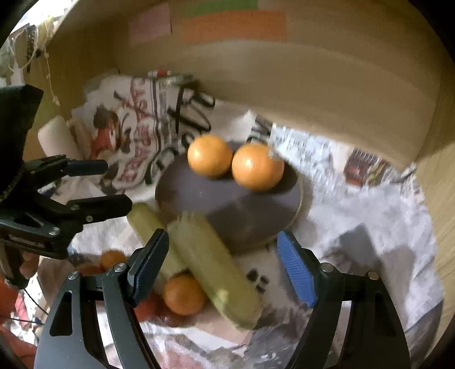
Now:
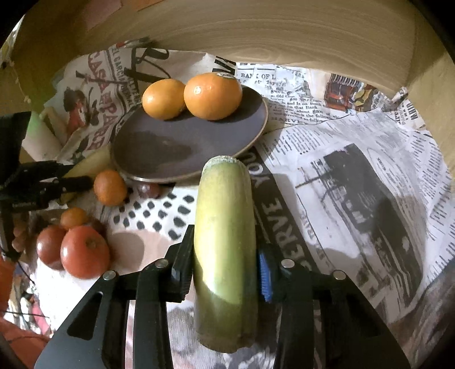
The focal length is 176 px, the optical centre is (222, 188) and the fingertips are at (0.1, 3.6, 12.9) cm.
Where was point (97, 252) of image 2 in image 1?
[152, 304]
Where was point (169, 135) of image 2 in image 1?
[212, 197]
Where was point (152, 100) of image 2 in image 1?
[199, 157]
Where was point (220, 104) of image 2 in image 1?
[266, 181]
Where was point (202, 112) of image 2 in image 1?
[249, 183]
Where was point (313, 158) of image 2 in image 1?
[331, 236]
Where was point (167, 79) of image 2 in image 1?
[211, 133]
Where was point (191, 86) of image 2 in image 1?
[242, 157]
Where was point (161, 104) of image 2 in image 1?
[208, 163]
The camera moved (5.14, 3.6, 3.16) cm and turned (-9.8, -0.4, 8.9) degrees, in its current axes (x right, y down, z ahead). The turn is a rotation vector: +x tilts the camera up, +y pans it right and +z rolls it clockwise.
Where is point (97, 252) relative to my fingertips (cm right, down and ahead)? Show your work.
In image 1: (152, 304)
Lens distortion: too large to triangulate
Estimated depth: about 10.4 cm
Right of the camera: about -9.6 cm
Down from the camera: about 5.0 cm
From the fingertips = (right, down, depth) - fingertips = (-9.6, 5.0, 10.4) - (0.1, 3.6, 12.9) = (-9.7, 1.4, -2.5) cm
Between the fingers? no
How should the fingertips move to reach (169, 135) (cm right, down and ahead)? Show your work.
In image 1: (212, 197)
Lens distortion: too large to triangulate
Estimated depth: about 20.0 cm
Right of the camera: about -6.4 cm
Down from the camera: about -6.3 cm
From the fingertips = (right, down, depth) - fingertips = (-6.4, -6.3, 20.0) - (0.1, 3.6, 12.9) = (-6.5, -9.9, 7.1) cm
Between the fingers? no
